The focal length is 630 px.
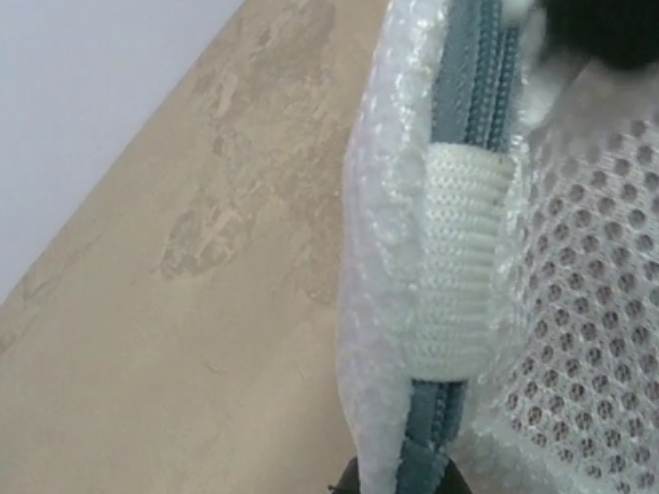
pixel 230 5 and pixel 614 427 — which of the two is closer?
pixel 614 427

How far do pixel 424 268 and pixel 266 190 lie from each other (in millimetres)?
355

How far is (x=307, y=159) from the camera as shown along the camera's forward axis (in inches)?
16.35

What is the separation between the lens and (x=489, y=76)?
2.92 inches

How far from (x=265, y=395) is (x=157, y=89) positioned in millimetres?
354

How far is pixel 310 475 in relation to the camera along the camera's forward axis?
0.285 m

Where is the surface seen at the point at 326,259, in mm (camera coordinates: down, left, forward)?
(7, 1, 354)

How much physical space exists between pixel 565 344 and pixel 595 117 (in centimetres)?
4.5

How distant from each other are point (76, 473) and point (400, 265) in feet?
1.214

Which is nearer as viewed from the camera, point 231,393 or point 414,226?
point 414,226

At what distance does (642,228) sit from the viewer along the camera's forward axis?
11.7 centimetres

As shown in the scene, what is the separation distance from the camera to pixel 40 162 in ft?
1.768

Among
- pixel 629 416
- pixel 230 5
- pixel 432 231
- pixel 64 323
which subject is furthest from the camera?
pixel 230 5

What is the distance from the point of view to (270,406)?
321mm

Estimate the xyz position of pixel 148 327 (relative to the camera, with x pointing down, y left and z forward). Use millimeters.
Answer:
(53, 116, 416)

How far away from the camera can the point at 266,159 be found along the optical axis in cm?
44.1

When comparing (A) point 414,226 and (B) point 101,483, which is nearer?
(A) point 414,226

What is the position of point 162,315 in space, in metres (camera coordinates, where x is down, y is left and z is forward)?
(0.044, 0.106, 0.414)

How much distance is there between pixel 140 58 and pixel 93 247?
0.566 ft

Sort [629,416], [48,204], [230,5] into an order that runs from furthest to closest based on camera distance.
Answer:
[230,5] > [48,204] > [629,416]

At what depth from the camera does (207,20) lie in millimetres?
590

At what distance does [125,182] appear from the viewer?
542mm
